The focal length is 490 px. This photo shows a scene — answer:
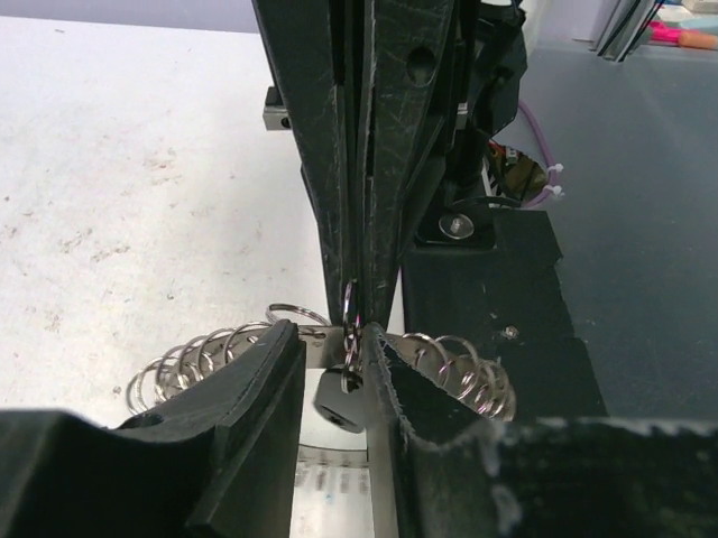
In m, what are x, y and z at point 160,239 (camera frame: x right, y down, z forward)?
(-0.162, -0.024, 0.393)

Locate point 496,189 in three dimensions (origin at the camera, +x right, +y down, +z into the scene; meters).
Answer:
(0.135, -0.078, 0.482)

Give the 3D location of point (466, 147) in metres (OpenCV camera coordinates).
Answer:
(0.090, -0.102, 0.411)

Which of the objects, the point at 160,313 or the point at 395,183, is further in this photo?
the point at 160,313

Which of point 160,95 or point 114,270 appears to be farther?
point 160,95

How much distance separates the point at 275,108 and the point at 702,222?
1.488 feet

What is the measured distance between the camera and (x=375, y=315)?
149mm

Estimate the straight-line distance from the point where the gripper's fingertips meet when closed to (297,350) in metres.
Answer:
0.021

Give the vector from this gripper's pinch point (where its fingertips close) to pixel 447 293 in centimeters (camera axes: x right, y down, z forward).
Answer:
(7.8, 0.0, 23.6)

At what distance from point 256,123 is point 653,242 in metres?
0.396

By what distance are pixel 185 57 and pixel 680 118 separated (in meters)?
0.584

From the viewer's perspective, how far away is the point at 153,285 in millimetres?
365

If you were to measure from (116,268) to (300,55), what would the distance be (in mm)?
301

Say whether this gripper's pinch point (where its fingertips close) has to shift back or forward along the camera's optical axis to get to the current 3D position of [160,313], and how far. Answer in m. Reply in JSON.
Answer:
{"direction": "forward", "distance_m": 0.202}

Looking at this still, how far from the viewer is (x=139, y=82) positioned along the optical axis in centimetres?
52.5

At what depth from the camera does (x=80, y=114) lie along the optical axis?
1.580 feet

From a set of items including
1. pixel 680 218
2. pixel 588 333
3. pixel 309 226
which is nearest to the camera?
pixel 588 333

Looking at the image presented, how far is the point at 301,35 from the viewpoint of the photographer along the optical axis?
0.129 meters

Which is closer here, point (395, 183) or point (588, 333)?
point (395, 183)

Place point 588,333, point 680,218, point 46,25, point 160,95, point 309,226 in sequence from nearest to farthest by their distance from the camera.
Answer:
1. point 588,333
2. point 309,226
3. point 680,218
4. point 160,95
5. point 46,25

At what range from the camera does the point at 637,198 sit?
0.479 m

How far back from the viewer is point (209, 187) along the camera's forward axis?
43.4cm

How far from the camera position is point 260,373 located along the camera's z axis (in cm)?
9.7

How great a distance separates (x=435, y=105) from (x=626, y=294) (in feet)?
1.087

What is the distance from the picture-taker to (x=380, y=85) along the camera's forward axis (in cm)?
13.2

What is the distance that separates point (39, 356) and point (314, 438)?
7.70 inches

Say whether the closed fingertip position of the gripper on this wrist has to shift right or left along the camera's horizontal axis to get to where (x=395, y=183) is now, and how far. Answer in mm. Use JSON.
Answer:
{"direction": "right", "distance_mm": 19}
